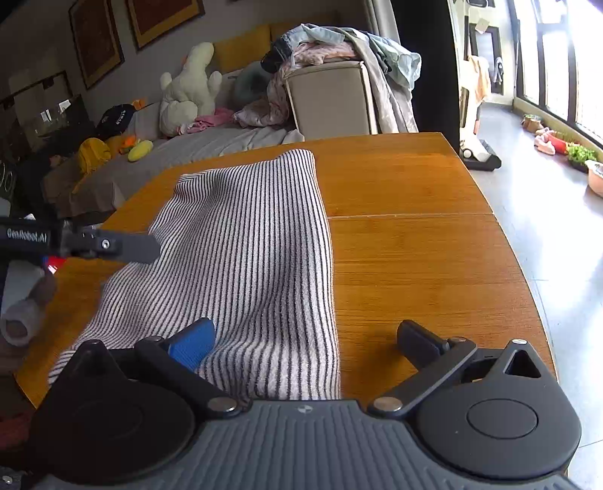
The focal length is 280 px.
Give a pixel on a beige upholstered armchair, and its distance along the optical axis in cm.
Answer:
(328, 98), 74.5 cm

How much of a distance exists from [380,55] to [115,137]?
76.41 inches

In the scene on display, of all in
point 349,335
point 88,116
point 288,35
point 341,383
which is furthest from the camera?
point 88,116

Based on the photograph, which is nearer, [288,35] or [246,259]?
[246,259]

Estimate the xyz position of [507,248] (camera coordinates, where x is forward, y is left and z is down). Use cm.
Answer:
(18.5, -16.4, -0.5)

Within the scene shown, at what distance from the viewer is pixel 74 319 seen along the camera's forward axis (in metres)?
0.23

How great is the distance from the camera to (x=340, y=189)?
309 millimetres

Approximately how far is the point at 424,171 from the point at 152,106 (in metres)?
2.05

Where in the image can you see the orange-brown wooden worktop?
(407, 241)

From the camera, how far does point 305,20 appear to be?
1.18m

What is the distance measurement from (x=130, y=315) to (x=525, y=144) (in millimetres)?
2613

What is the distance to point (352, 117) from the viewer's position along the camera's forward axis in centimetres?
76.3

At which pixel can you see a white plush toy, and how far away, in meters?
[189,87], 1.302 meters

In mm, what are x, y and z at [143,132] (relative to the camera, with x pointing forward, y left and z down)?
(1678, 1184, -903)

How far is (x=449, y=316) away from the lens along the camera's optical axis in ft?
0.51

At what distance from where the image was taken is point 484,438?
0.132 ft

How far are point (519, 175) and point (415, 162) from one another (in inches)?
60.06

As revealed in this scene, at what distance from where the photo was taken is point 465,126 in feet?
4.23

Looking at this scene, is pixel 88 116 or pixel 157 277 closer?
pixel 157 277

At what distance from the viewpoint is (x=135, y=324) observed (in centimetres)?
14.9
